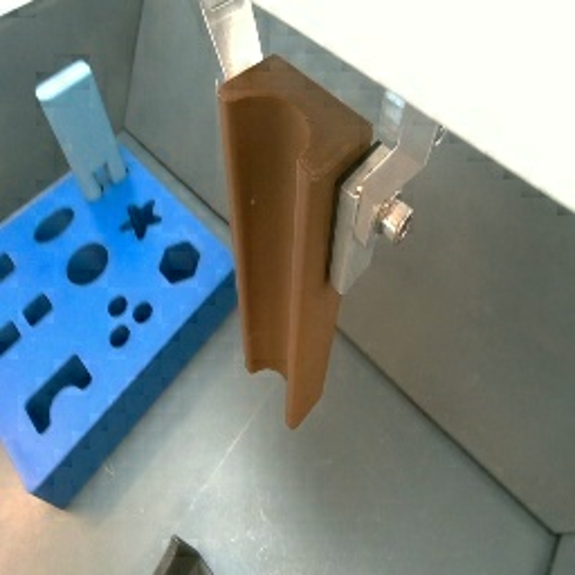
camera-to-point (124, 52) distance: 50 cm
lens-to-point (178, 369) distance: 36 cm
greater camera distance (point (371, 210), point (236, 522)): point (236, 522)
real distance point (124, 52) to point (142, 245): 27 cm
